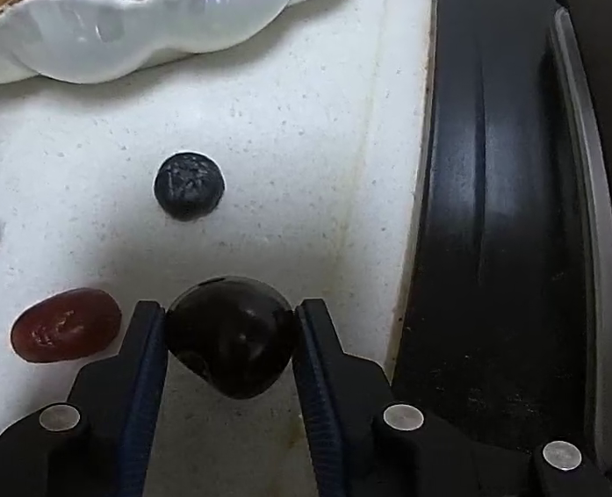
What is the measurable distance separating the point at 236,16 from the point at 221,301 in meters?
0.094

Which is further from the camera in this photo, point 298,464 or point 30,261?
point 30,261

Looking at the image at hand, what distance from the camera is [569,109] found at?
0.183 meters

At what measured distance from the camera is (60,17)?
0.124 metres

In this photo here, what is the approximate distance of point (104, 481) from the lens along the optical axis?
2.74 inches

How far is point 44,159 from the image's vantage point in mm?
180

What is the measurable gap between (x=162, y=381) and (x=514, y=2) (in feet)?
0.753

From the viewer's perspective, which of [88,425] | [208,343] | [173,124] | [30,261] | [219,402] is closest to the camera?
[88,425]

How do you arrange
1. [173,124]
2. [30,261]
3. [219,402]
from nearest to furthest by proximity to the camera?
1. [219,402]
2. [30,261]
3. [173,124]

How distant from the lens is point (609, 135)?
143 millimetres

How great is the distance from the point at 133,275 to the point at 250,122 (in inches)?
2.79

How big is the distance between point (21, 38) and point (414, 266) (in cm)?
13.4

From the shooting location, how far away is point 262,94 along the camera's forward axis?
0.646 feet

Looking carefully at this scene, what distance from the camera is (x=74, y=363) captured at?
0.140 meters

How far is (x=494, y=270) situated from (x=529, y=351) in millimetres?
27

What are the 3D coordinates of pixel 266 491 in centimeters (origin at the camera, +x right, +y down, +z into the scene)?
(-0.8, 6.0, 12.4)

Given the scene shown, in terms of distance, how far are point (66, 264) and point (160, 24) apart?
0.261ft

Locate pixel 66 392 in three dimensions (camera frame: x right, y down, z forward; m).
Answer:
(-0.064, 0.042, 0.135)

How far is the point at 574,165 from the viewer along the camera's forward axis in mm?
173

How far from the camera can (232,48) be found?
211 mm

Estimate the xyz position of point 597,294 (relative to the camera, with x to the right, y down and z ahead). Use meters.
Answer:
(0.084, 0.016, 0.140)

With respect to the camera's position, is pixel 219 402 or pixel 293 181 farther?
pixel 293 181

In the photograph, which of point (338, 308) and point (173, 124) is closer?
point (338, 308)
